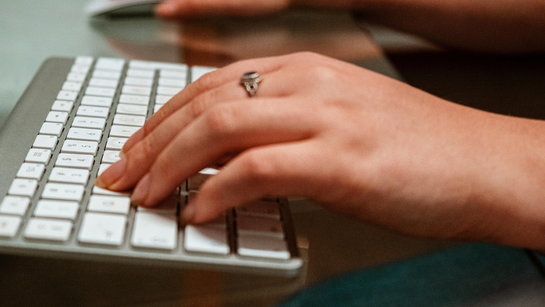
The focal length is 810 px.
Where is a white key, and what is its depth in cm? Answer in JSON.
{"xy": [262, 246], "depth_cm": 30.7}
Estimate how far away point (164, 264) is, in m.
0.30
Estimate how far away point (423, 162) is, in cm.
32.2
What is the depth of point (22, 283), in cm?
30.5
